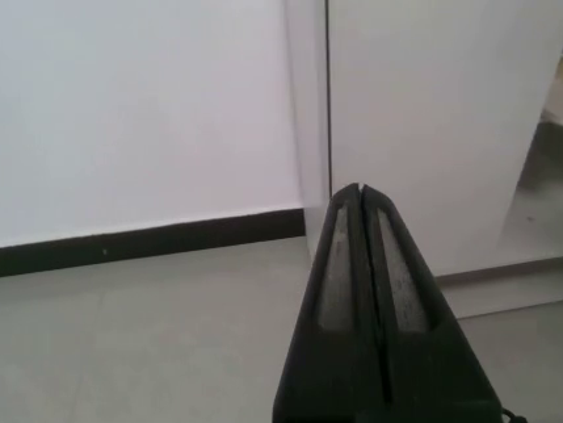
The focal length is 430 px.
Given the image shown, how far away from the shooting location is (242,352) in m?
0.65

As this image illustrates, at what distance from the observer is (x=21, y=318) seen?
72.6cm

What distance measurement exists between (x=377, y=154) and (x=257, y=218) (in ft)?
1.22

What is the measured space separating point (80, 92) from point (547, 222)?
707 mm

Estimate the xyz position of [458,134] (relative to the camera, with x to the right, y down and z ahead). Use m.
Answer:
(0.181, -0.079, 0.421)

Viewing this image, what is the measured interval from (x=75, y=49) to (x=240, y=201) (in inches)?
12.68

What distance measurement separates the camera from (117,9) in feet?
1.83

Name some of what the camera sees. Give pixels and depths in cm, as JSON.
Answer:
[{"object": "floor", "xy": [104, 331], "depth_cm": 69.8}]

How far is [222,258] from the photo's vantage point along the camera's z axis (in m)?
0.77

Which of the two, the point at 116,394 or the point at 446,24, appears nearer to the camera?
the point at 446,24

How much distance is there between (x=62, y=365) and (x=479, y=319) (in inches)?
25.54

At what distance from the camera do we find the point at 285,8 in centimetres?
56.5

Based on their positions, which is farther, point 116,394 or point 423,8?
point 116,394

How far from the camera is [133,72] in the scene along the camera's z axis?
1.979 feet

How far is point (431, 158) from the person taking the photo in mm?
435

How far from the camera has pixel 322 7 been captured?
0.33 meters

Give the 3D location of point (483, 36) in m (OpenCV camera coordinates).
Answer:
(0.177, -0.155, 0.359)

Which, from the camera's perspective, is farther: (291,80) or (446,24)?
(291,80)
